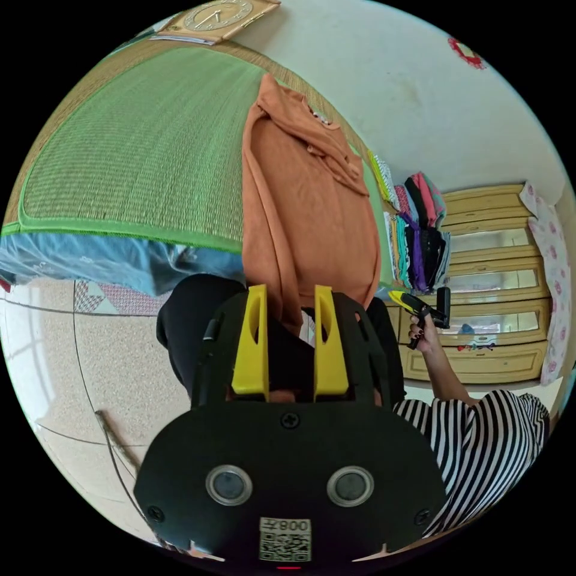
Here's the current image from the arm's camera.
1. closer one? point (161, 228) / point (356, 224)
That's point (161, 228).
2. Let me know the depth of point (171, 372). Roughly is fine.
63 centimeters, roughly.
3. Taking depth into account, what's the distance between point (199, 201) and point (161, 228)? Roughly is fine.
It comes to 7 centimeters.
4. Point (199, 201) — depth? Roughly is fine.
Close to 19 centimeters.
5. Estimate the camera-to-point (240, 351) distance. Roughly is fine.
Looks like 7 centimeters.
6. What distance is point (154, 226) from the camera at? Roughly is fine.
I'd say 16 centimeters.
